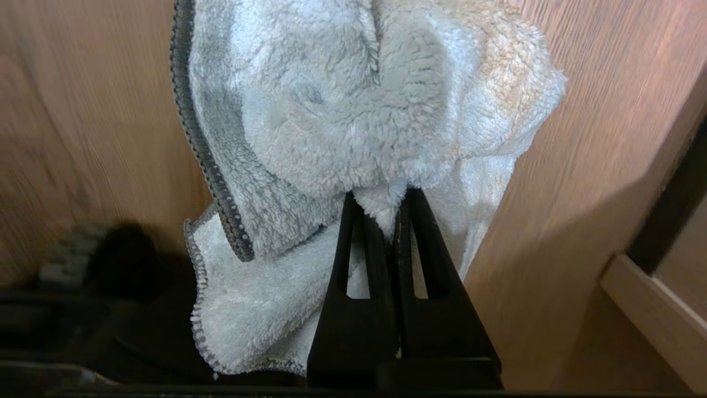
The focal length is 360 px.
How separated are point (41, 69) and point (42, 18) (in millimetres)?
58

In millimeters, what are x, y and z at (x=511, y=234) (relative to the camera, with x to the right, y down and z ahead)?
(234, 56, 510)

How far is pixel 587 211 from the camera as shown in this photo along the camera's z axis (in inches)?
19.64

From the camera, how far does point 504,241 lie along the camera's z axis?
51.6 centimetres

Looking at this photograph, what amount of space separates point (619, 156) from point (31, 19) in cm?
72.6

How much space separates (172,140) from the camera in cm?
45.0

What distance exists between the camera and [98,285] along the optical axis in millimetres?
410

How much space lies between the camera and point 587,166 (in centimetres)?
46.6

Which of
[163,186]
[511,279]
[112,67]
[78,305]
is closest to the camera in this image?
[78,305]

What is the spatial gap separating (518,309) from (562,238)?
0.476 ft

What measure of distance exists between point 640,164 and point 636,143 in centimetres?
3.4

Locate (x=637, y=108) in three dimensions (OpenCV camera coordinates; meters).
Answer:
(0.360, -0.108, 0.434)

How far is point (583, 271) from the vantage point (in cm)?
54.8

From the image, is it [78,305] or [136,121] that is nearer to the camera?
[78,305]

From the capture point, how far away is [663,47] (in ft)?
1.326

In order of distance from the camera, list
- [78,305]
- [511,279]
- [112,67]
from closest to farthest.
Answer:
[78,305]
[112,67]
[511,279]

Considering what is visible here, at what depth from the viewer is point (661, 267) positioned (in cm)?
46.0

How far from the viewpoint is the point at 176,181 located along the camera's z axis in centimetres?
47.6

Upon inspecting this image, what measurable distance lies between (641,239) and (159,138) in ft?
2.224

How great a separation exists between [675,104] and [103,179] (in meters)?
0.746

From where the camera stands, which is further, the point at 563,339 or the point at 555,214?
the point at 563,339

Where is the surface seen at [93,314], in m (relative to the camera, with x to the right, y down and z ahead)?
(-0.244, 0.114, 0.335)
